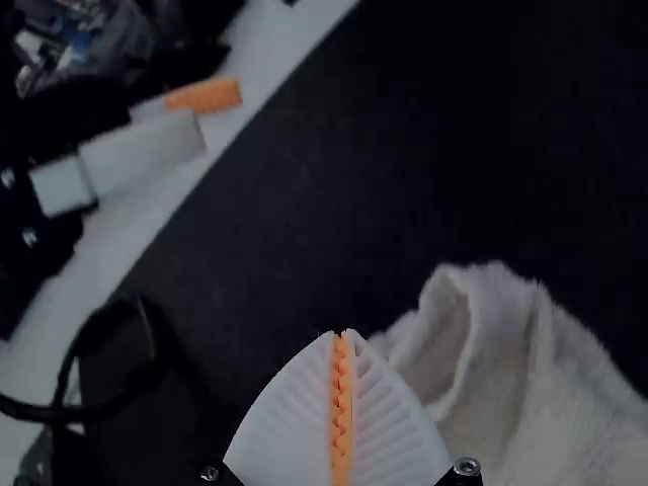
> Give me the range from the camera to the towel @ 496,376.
~0.202 m
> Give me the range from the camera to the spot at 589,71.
~0.249 m
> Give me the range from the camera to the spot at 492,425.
~0.198 m
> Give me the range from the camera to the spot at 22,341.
~0.709 m
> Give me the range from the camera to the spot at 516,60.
~0.288 m
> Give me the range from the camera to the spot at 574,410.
~0.176 m
